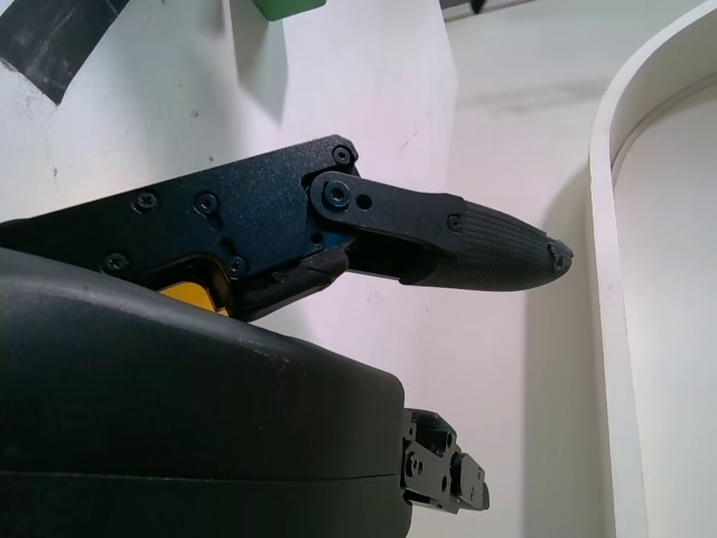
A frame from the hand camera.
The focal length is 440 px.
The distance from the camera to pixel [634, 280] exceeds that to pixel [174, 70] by 42.1 centimeters.
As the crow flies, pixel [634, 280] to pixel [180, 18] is 67.5 centimeters.
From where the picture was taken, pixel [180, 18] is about 24.5 centimeters away.
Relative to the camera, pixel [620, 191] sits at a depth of 75.4 centimeters.
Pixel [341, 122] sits 41.1 centimeters from the camera.
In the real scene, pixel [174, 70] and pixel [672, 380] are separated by 65.6 centimeters, point to point.
